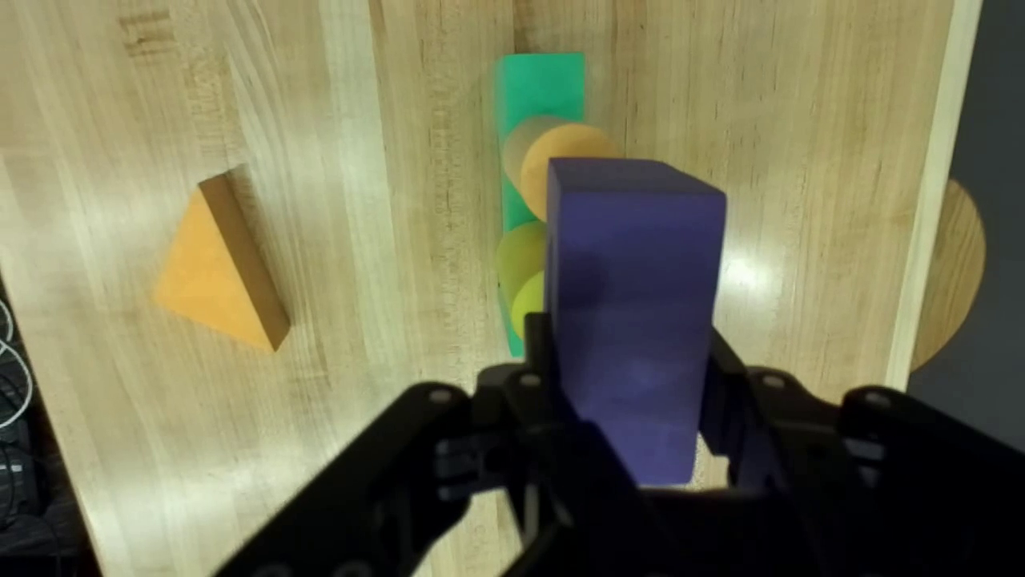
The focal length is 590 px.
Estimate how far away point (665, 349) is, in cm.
14.4
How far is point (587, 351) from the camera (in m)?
0.144
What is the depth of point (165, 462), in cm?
40.3
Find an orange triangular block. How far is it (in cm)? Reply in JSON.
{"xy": [212, 276], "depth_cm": 32.7}
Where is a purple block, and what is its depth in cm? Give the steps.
Position in the image: (641, 304)
Endpoints: (551, 319), (712, 325)
Size in pixels = √((712 - 551)² + (325 - 319)²) = 161 px
Physical size ≈ 3.9 cm
Distance from the camera = focal length × physical size / size in pixels = 590 × 3.9 / 161 = 14.3 cm
